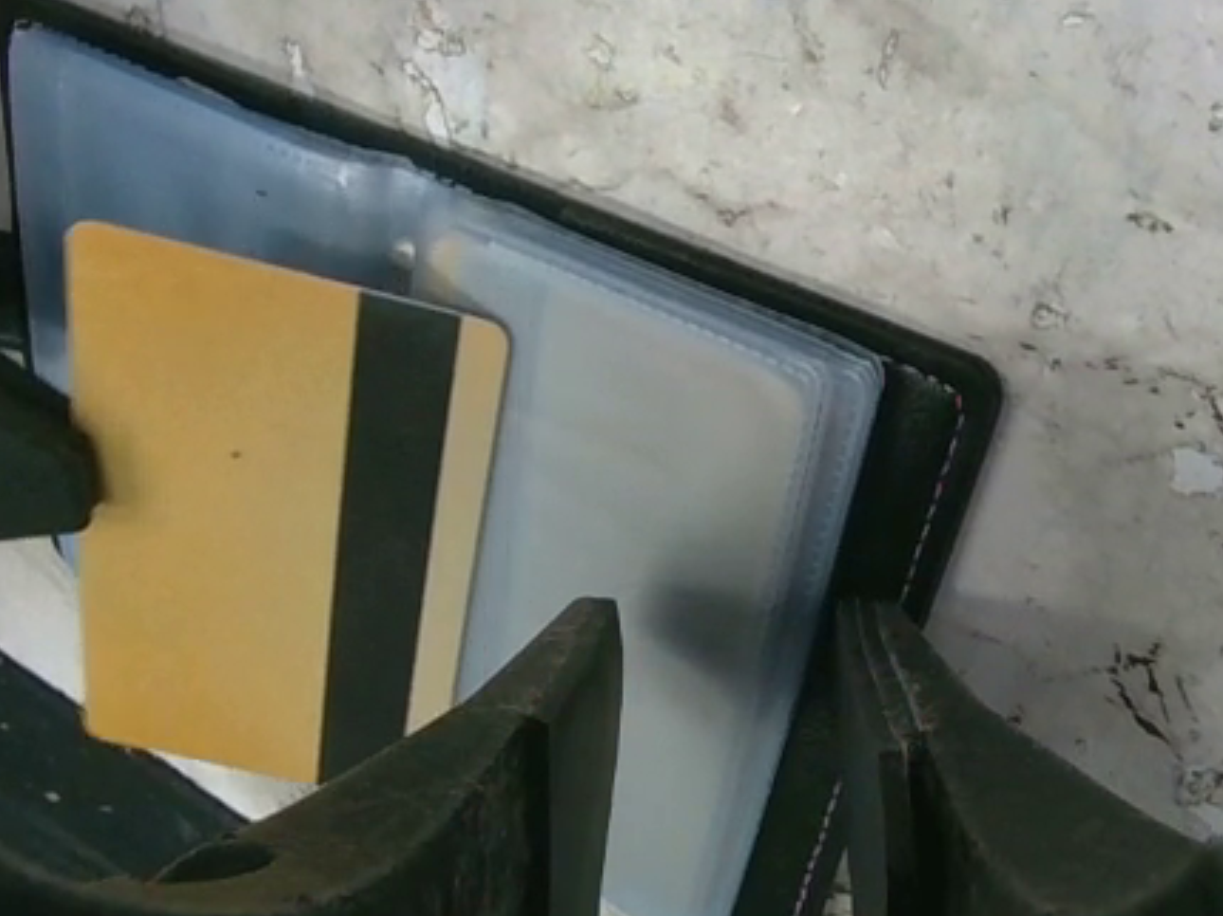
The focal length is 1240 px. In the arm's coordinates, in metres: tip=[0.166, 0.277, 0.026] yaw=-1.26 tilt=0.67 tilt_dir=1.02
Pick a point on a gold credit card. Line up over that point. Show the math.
Gold credit card: pixel (288, 393)
Spot straight below the gripper: (745, 612)
Error right in the image: about -0.059 m
Error up in the image: about 0.023 m
Image right, in the arm's axes = (cos(yaw), sin(yaw)) = (cos(-1.26), sin(-1.26)) = (0.306, -0.952)
Image up, in the arm's axes = (-sin(yaw), cos(yaw)) = (0.952, 0.306)
Move = error right * image right + error up * image up = -0.059 * (0.306, -0.952) + 0.023 * (0.952, 0.306) = (0.004, 0.063) m
Goal = tip + move = (0.166, 0.277) + (0.004, 0.063) = (0.170, 0.340) m
Length of the move = sqrt(0.004^2 + 0.063^2) = 0.063 m
Lined up to begin with (within 0.02 m)? 0.063 >= 0.02, so no
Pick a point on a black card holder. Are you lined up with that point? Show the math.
Black card holder: pixel (942, 393)
Spot straight below the gripper: (745, 612)
Error right in the image: about 0.021 m
Error up in the image: about 0.028 m
Image right, in the arm's axes = (cos(yaw), sin(yaw)) = (cos(-1.26), sin(-1.26)) = (0.306, -0.952)
Image up, in the arm's axes = (-sin(yaw), cos(yaw)) = (0.952, 0.306)
Move = error right * image right + error up * image up = 0.021 * (0.306, -0.952) + 0.028 * (0.952, 0.306) = (0.033, -0.011) m
Goal = tip + move = (0.166, 0.277) + (0.033, -0.011) = (0.199, 0.266) m
Length of the move = sqrt(0.033^2 + (-0.011)^2) = 0.035 m
Lined up (within 0.02 m)? 0.035 >= 0.02, so no
